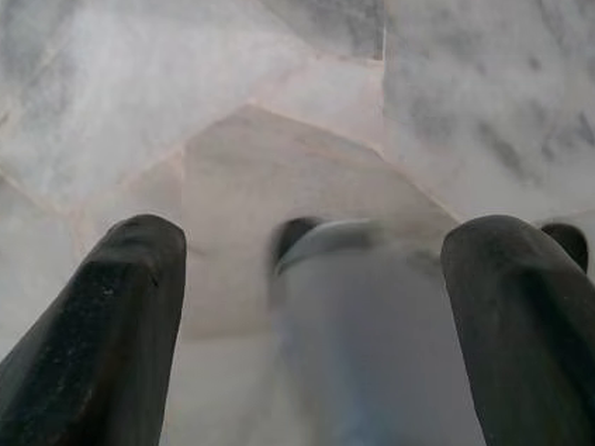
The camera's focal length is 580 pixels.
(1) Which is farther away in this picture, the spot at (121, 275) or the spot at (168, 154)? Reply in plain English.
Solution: The spot at (168, 154) is the farther one.
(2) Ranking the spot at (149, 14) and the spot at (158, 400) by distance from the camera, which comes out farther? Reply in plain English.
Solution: The spot at (149, 14) lies farther out.
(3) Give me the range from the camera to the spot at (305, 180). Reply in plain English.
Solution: 61.9 cm from the camera.
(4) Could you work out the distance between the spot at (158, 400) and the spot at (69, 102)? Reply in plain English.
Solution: It's about 59.0 cm.
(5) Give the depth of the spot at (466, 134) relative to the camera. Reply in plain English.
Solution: Around 62.8 cm.
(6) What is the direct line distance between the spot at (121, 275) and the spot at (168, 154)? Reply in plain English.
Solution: Just about 55.4 cm.
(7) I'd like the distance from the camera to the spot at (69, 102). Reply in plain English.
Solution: Depth: 60.0 cm.
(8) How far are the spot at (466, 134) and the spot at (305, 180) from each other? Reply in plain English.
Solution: 18.3 cm
